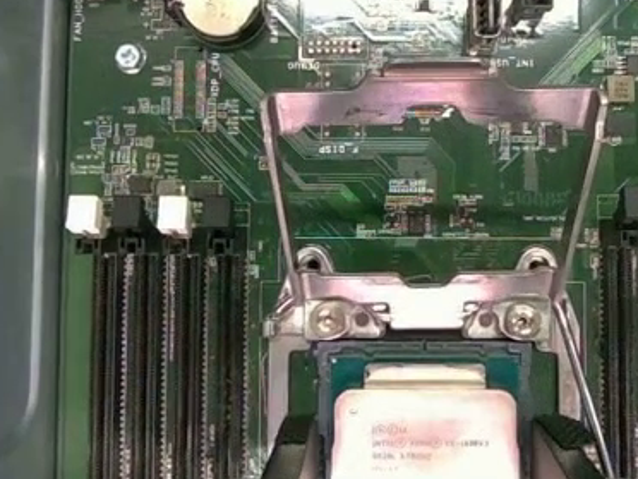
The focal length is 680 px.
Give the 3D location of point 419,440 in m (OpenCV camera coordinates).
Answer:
(0.024, 0.046, 0.161)

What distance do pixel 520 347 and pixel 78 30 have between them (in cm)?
13.6

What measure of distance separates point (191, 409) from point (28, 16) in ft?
0.334

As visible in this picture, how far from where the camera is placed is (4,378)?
16.1 centimetres

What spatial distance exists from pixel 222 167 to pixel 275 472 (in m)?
0.078

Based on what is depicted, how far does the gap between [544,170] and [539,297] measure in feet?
0.103

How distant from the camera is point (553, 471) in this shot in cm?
13.4

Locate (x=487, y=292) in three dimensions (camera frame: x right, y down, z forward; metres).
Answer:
(0.041, 0.013, 0.162)

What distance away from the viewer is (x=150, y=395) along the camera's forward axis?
0.174 m

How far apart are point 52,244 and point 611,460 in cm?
14.6

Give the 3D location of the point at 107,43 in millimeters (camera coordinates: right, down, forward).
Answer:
(-54, -50, 176)

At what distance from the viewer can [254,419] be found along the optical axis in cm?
17.2

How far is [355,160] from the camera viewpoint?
17.0cm

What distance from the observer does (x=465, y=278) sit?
163mm

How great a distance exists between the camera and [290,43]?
171 millimetres

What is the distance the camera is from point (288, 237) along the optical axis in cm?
16.8

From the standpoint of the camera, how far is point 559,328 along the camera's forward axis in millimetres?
164

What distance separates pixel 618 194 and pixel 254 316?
3.74 inches
